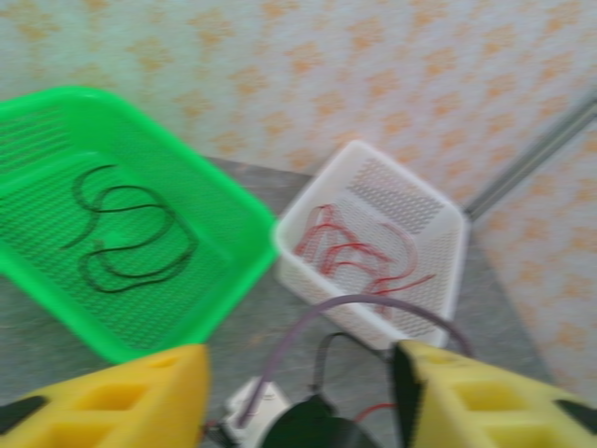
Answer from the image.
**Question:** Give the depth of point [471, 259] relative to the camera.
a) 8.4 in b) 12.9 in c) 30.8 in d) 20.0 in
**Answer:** c) 30.8 in

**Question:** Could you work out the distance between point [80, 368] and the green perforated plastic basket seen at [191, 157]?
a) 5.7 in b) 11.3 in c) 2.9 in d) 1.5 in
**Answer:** b) 11.3 in

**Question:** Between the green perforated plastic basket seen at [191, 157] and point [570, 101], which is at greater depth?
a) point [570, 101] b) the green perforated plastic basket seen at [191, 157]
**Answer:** a) point [570, 101]

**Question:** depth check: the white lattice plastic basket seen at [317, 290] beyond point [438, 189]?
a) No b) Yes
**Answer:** a) No

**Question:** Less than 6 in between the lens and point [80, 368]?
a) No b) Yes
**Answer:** a) No

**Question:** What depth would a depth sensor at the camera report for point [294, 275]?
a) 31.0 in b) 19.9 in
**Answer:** b) 19.9 in

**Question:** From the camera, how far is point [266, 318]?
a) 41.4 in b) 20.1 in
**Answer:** b) 20.1 in

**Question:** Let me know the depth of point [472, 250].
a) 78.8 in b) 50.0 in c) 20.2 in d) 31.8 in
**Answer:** d) 31.8 in

